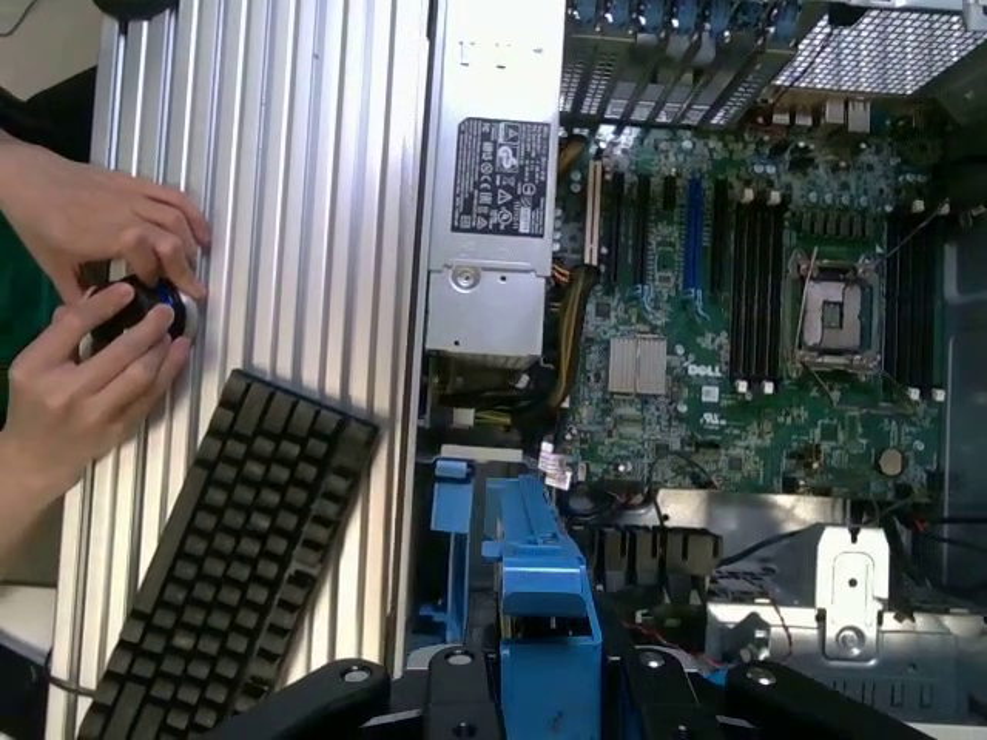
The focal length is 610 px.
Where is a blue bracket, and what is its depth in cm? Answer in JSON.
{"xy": [549, 674], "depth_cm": 10.4}
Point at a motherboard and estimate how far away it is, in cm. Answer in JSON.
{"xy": [762, 353], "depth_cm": 47.7}
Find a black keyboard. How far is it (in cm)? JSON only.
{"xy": [272, 484], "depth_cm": 45.3}
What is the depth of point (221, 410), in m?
0.455
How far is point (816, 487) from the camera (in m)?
0.477
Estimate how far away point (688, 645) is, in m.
0.385
